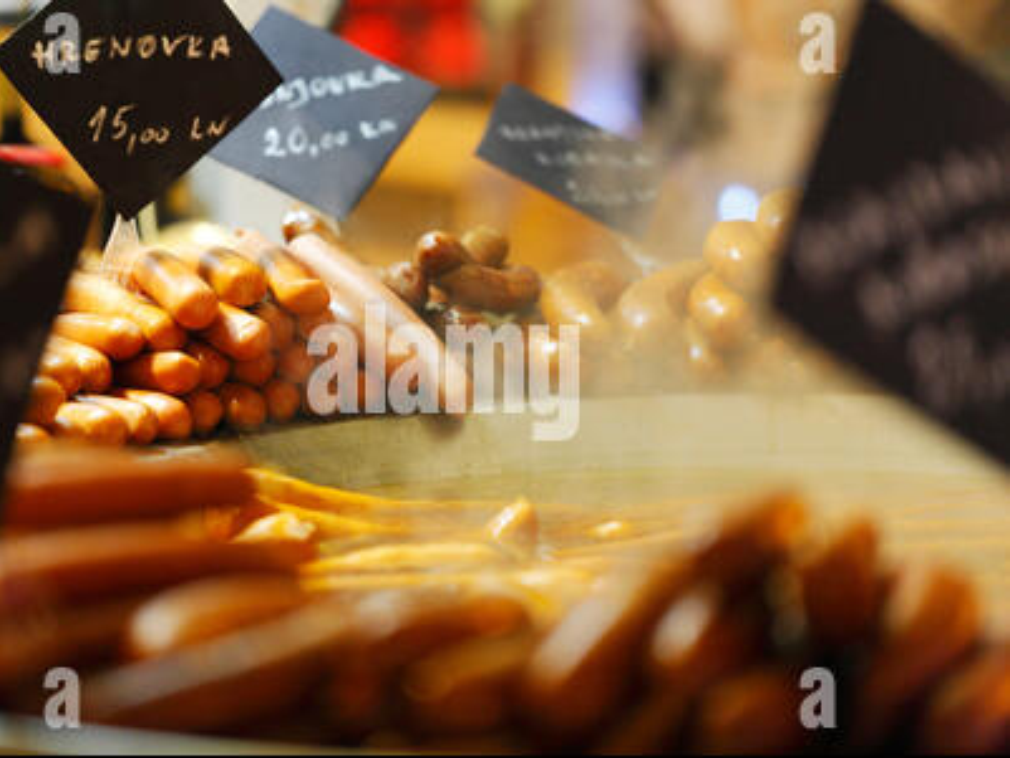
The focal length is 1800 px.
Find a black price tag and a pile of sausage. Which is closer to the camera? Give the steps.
Black price tag: at (570, 159), depth ~ 130.9 cm
Pile of sausage: at (177, 346), depth ~ 110.8 cm
Compare the depths: 110.8 < 130.9
Closer: pile of sausage
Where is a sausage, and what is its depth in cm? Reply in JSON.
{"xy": [69, 570], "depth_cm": 70.6}
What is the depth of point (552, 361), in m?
1.156
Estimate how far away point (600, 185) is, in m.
1.321
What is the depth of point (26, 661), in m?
0.703
